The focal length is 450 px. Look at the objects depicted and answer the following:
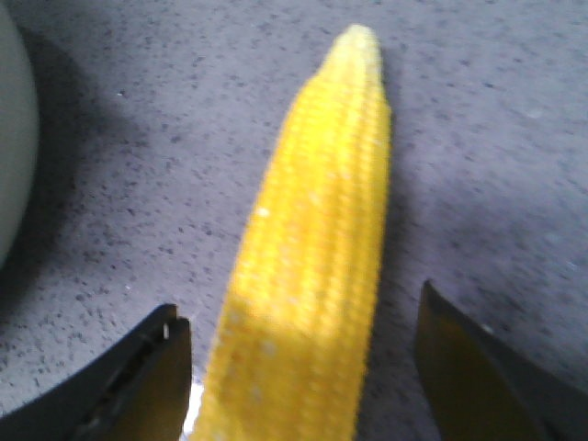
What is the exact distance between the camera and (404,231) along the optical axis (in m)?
0.186

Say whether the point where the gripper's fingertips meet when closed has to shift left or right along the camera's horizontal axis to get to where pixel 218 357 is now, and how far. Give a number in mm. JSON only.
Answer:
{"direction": "left", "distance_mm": 26}

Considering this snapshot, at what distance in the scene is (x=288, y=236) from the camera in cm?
14.6

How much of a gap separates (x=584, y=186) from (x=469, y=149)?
46mm

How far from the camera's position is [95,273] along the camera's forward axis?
0.651 feet

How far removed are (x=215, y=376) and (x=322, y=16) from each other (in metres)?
0.170

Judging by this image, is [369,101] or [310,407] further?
[369,101]

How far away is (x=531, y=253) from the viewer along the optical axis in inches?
6.98

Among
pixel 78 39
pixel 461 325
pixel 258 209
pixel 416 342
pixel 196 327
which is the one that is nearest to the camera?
pixel 461 325

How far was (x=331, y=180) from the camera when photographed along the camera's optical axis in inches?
5.97

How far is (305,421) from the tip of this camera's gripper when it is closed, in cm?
3.2

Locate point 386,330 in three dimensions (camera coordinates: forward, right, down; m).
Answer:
(0.177, 0.037, 0.047)

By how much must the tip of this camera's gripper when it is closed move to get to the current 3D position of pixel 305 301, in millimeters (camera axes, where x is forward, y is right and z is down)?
(22, 1, -4)

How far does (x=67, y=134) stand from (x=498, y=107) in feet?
0.650

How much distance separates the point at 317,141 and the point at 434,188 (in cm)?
6.1

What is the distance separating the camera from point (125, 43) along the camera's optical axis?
0.230 metres

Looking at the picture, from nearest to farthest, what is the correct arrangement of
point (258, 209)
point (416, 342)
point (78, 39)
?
point (416, 342) → point (258, 209) → point (78, 39)

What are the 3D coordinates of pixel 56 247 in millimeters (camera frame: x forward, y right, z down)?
(204, -105, 17)

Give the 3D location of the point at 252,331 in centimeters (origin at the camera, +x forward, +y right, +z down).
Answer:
(13.8, -1.2, 3.7)

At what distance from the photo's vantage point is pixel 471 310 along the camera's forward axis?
0.572ft

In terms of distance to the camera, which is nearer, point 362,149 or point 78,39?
point 362,149

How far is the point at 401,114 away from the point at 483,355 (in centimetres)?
13.7

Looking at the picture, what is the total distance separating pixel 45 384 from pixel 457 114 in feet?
0.679

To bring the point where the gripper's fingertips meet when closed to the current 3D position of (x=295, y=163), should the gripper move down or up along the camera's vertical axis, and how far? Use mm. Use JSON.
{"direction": "up", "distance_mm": 48}

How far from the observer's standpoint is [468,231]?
18.3 cm

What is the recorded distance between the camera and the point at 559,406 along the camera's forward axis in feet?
0.221
